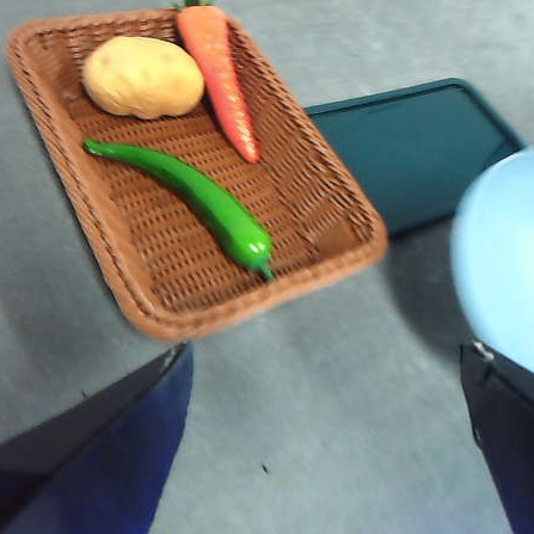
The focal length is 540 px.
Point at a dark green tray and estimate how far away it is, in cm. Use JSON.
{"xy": [413, 145], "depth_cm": 55.2}
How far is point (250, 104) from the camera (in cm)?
47.4
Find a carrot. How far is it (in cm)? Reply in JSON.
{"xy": [202, 23], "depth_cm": 45.5}
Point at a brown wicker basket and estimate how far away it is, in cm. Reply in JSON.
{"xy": [178, 288], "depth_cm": 38.4}
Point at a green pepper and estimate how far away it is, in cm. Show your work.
Pixel: (241, 235)
Endpoints: (120, 143), (269, 255)
Span in the image = sqrt((269 - 120)^2 + (255 - 143)^2) = 186 px
Physical span ≈ 14.3 cm
Depth = focal length * physical span / span in the image = 540 * 14.3 / 186 = 41.5 cm
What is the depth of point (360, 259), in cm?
38.4
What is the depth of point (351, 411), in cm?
38.4
